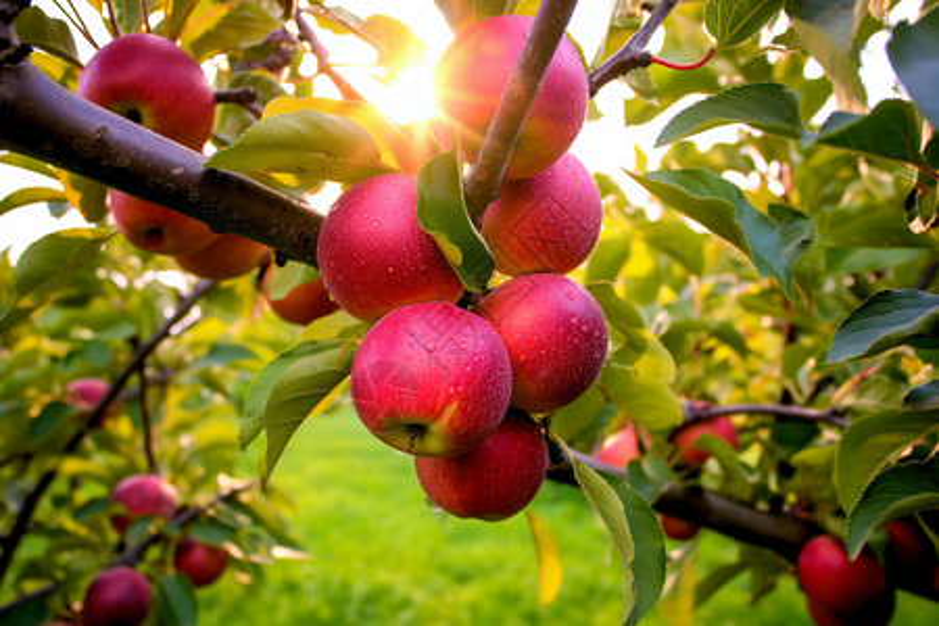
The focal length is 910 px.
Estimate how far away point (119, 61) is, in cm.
49.8
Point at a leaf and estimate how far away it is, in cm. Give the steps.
Position in the image: (725, 215)
Edge pixels: (631, 174), (791, 268)
Apparent span = sqrt((791 - 631)**2 + (268 - 174)**2) = 186 px
Real span ~ 8.9 cm
Distance from the camera = focal length * real span / apparent span = 910 * 8.9 / 186 = 43.5 cm
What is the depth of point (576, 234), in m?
0.462
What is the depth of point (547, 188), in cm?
45.5
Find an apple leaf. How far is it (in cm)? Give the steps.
Position in the image: (303, 149)
Edge pixels: (209, 157), (376, 151)
Apparent span = sqrt((376 - 209)**2 + (157 - 151)**2) = 167 px
Real span ~ 7.6 cm
Distance from the camera = focal length * real span / apparent span = 910 * 7.6 / 167 = 41.4 cm
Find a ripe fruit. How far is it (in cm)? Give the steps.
Position in the image: (489, 80)
Edge pixels: (451, 44), (572, 140)
Apparent span = sqrt((572 - 451)**2 + (140 - 44)**2) = 154 px
Real span ~ 7.1 cm
Distance from the camera = focal length * real span / apparent span = 910 * 7.1 / 154 = 42.0 cm
